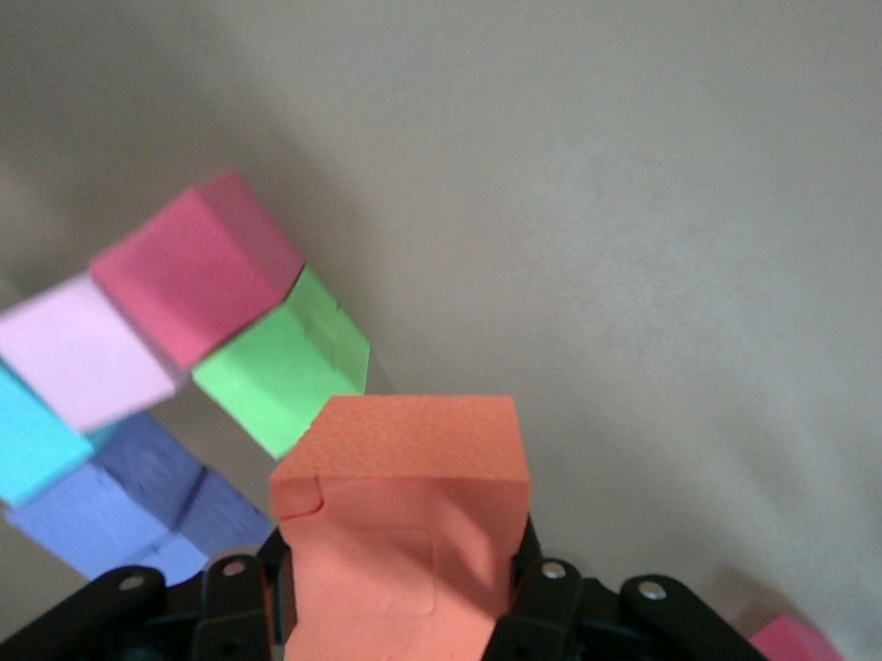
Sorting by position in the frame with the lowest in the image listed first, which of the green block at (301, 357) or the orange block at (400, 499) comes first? The orange block.
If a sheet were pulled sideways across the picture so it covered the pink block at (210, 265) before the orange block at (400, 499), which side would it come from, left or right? Left.
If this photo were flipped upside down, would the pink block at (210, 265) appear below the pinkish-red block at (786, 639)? Yes.
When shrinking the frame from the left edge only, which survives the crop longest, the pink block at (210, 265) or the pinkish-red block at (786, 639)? The pinkish-red block.
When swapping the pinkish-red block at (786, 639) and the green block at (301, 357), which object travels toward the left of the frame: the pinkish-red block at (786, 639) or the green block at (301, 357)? The pinkish-red block.
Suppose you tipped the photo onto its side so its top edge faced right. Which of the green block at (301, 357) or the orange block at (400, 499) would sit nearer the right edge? The green block.
